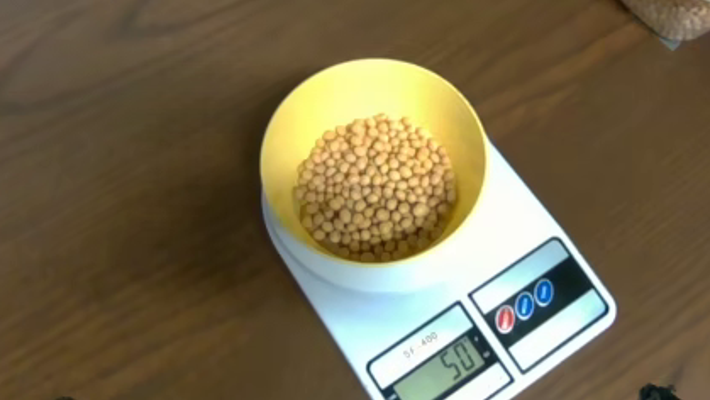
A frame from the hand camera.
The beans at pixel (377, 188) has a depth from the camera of 321mm.
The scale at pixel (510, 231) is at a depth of 336mm.
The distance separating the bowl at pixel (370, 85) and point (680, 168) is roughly 223mm.
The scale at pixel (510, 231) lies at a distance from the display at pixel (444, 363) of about 90mm.
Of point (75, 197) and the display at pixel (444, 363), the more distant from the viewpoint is point (75, 197).
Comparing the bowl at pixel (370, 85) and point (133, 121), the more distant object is point (133, 121).
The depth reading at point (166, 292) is 354mm.
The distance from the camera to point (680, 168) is 372mm.
